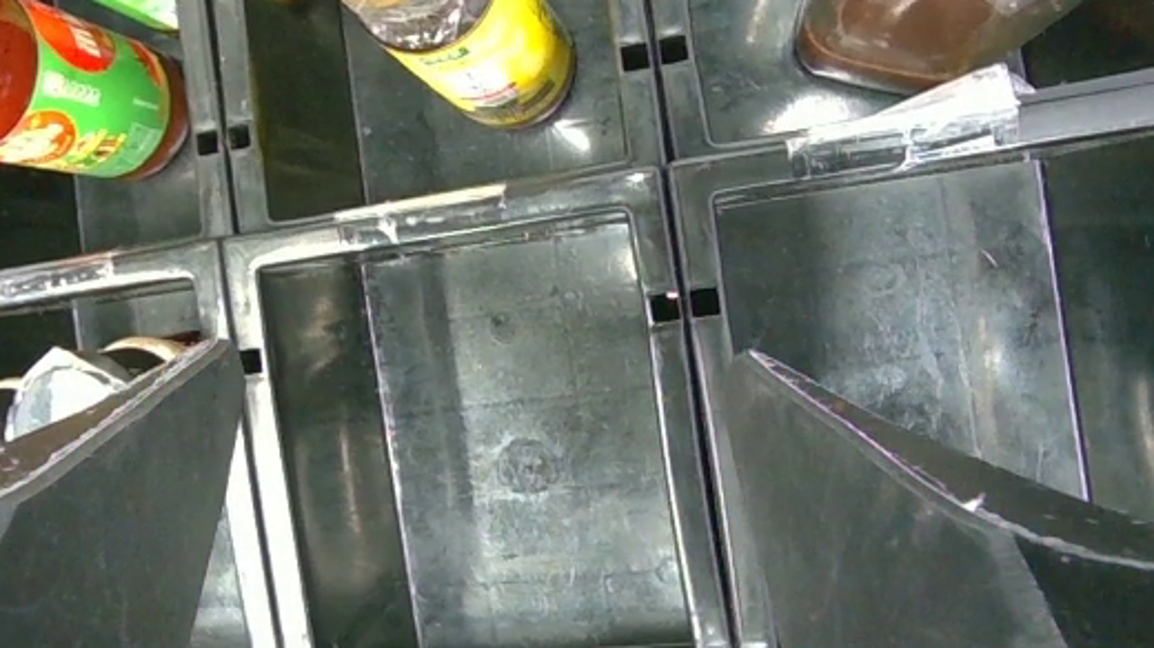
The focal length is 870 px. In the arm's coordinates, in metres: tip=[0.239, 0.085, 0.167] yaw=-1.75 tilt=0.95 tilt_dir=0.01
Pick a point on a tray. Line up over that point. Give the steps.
Tray: at (478, 464)
Where the gripper would land: (594, 343)
Error right in the image ≈ -0.041 m
Error up in the image ≈ -0.041 m
Image right, in the arm's axes = (cos(yaw), sin(yaw)) = (cos(-1.75), sin(-1.75)) = (-0.178, -0.984)
Image up, in the arm's axes = (-sin(yaw), cos(yaw)) = (0.984, -0.178)
Move = error right × image right + error up × image up = -0.041 × (-0.178, -0.984) + (-0.041) × (0.984, -0.178) = (-0.033, 0.048) m
Target = tip + move = (0.239, 0.085) + (-0.033, 0.048) = (0.206, 0.133) m
Distance to move = √((-0.033)² + 0.048²) = 0.058 m
Lined up to begin with (within 0.02 m)? 0.058 ≥ 0.02, so no
